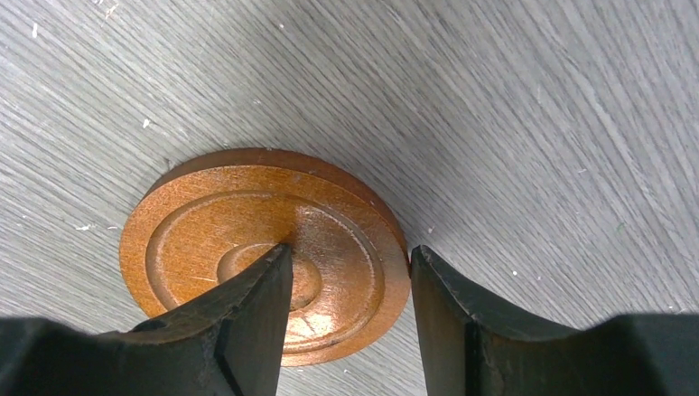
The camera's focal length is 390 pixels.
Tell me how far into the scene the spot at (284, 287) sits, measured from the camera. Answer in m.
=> about 0.126 m
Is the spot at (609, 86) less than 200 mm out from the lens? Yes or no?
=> yes
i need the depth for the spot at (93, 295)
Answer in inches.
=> about 6.7 in
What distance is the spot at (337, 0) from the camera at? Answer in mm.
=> about 103 mm
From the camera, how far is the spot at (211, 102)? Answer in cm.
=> about 12.0 cm
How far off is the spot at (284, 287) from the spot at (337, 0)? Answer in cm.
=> about 8.6 cm
